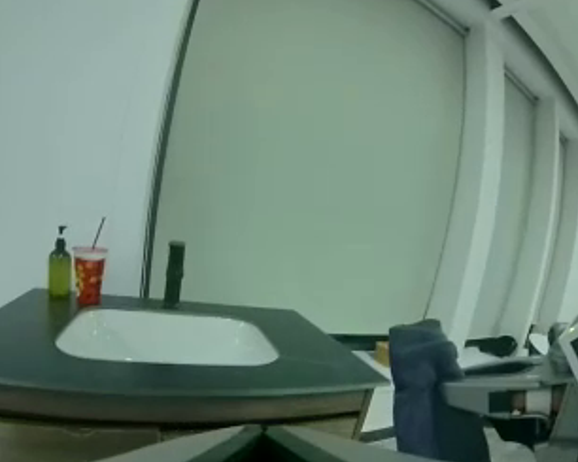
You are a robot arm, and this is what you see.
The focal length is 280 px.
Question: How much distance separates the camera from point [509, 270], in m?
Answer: Somewhere near 1.843 m.

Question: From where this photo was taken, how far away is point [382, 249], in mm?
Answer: Roughly 1370 mm.

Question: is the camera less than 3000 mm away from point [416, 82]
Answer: yes

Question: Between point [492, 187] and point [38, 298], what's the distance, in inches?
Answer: I'd say 79.2 in.

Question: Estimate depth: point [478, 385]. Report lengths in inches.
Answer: Somewhere near 8.2 in.

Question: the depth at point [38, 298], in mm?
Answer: That's 537 mm.

